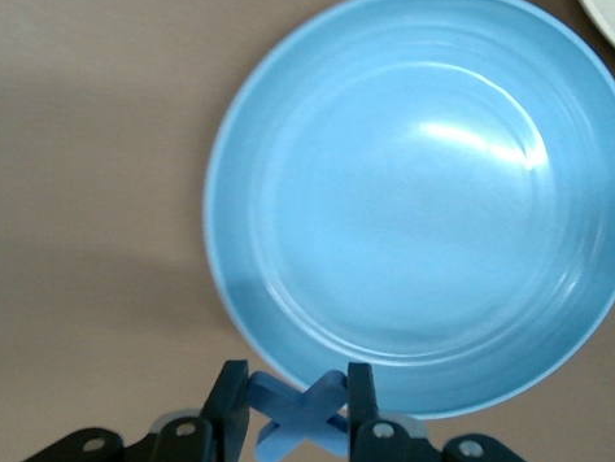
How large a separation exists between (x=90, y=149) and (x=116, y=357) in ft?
0.345

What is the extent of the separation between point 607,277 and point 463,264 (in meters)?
0.067

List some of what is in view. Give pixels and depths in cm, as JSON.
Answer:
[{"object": "blue X-shaped letter", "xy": [300, 419], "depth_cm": 15.3}]

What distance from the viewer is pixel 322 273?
24.6cm

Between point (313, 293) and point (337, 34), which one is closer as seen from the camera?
point (337, 34)

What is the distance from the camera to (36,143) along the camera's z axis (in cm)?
23.5

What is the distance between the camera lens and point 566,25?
22.6 cm

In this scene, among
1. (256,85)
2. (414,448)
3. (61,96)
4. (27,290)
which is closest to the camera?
(414,448)

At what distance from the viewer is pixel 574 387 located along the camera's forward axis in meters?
0.271

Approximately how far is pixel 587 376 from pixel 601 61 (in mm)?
167

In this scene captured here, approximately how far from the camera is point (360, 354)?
25.2 centimetres

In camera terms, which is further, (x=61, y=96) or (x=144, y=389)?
(x=144, y=389)

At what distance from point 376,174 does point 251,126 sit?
6.3 cm

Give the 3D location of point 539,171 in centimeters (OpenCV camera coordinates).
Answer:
(11.1, -2.8, 23.6)

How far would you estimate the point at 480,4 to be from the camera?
0.667 ft

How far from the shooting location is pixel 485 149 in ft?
0.768

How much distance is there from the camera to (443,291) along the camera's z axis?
0.249 m

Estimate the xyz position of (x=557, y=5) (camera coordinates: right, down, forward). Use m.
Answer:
(0.116, -0.104, 0.223)
